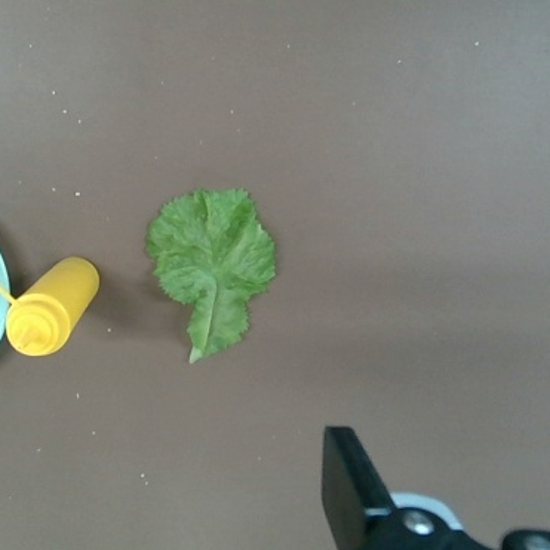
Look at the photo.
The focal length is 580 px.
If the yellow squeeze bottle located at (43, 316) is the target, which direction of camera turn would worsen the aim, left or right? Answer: Right
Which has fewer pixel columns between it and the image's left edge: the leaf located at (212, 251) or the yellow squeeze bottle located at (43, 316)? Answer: The yellow squeeze bottle
